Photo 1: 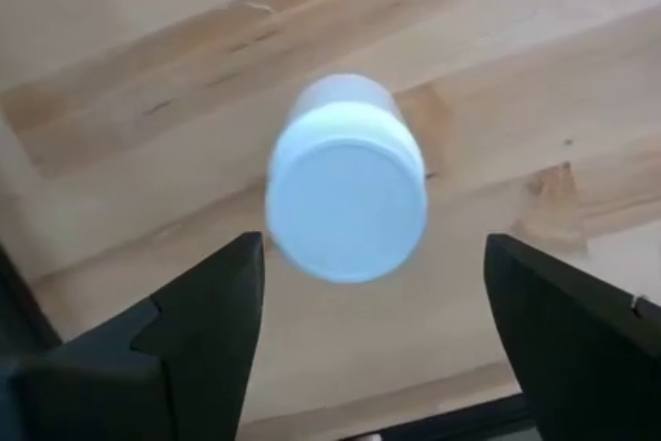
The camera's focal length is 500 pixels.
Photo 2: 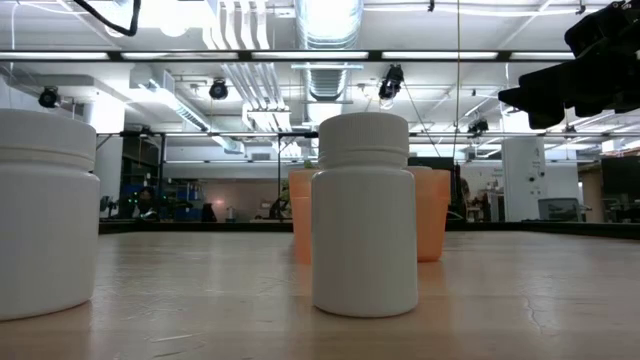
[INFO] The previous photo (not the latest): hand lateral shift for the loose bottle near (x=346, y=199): 7 mm to the left
